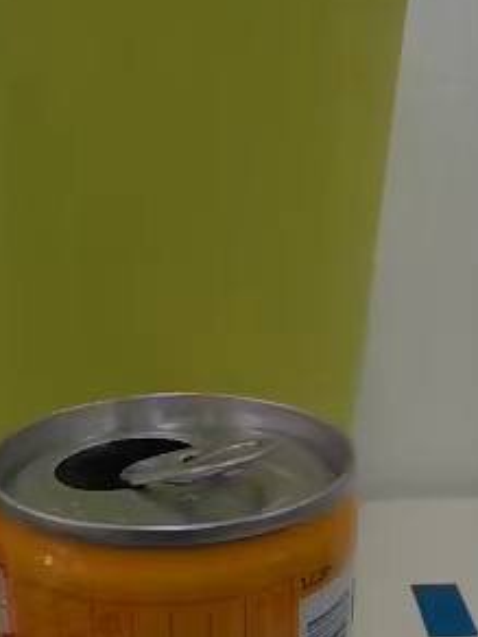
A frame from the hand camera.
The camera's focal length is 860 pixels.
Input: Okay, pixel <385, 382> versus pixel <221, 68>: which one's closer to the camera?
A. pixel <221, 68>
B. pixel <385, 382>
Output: A. pixel <221, 68>
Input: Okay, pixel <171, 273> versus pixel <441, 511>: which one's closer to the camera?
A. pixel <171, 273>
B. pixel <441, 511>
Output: A. pixel <171, 273>
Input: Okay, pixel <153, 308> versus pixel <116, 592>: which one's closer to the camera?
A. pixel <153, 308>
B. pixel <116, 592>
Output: B. pixel <116, 592>
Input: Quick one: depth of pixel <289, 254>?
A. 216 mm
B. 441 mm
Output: A. 216 mm
